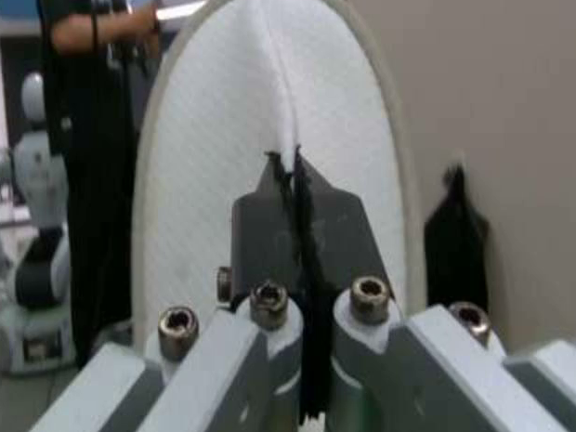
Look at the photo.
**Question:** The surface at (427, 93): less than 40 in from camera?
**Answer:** no

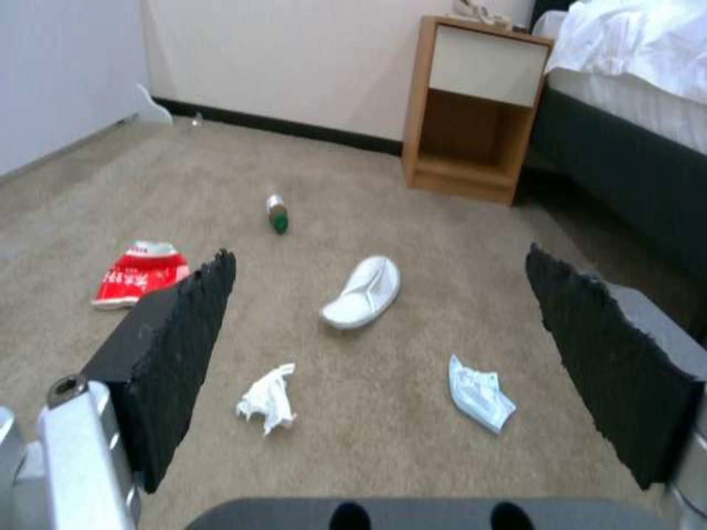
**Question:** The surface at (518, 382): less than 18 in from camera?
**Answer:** no

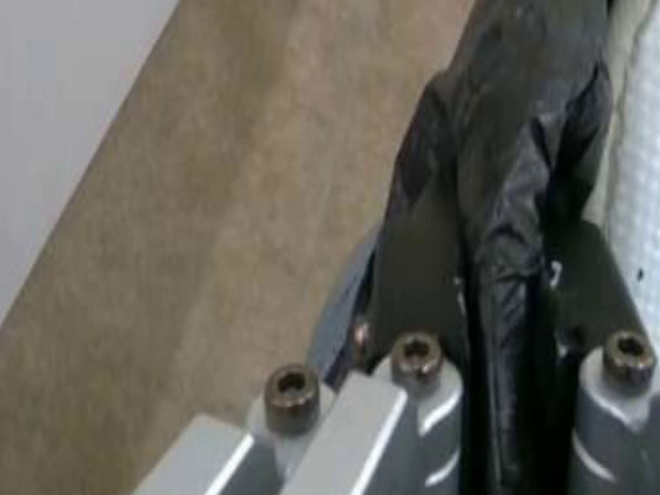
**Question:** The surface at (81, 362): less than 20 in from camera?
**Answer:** no

